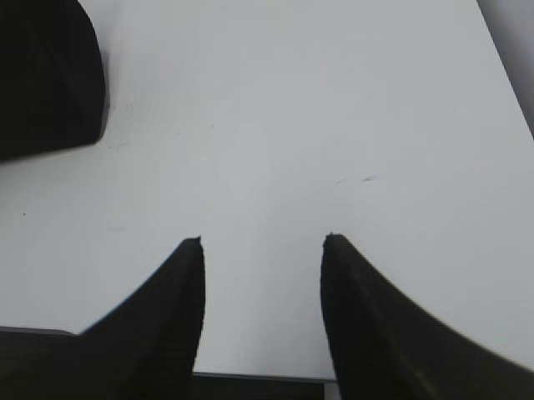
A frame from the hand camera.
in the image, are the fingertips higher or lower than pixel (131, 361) higher
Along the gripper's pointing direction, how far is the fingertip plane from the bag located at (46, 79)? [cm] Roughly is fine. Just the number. 26
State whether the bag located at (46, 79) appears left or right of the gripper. left
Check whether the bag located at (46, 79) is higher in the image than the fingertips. yes
